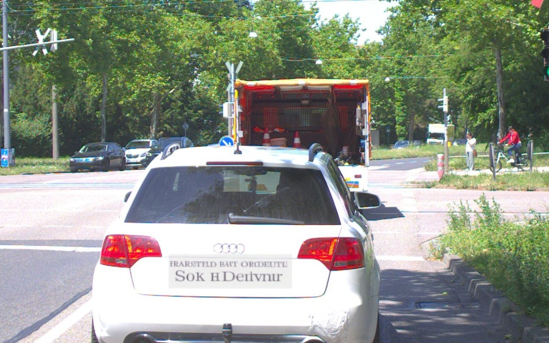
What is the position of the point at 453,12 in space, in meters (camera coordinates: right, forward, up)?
(8.71, 71.32, 7.69)

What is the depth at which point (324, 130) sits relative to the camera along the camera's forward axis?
27.0 m

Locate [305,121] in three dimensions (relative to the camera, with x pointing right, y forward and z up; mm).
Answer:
(564, 27001, 913)

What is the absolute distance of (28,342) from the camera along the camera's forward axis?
10666 millimetres

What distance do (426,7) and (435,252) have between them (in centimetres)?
5030

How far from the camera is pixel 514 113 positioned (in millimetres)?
71254

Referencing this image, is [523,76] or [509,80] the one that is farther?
[523,76]

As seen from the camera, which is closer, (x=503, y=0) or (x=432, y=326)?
(x=432, y=326)

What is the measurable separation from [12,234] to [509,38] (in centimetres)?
5224

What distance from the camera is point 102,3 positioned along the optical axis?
7727cm

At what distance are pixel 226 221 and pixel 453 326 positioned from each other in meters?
4.20

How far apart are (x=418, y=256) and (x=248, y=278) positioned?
10.5 m

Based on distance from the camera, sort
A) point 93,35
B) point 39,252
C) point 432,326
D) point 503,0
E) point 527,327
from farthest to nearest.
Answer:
point 93,35 > point 503,0 > point 39,252 > point 432,326 > point 527,327

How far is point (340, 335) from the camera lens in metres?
8.03

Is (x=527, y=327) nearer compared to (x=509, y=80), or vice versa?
(x=527, y=327)

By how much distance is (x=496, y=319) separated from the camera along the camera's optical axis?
12.3m

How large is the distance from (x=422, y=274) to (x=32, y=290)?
4291mm

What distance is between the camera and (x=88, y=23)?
77.0 meters

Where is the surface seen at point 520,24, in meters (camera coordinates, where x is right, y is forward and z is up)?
(10.42, 62.26, 6.19)

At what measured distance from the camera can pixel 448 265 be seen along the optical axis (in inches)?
674

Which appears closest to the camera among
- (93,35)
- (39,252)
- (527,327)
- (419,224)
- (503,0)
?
(527,327)

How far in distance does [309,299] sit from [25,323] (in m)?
4.18

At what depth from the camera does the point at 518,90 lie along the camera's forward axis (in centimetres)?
7123
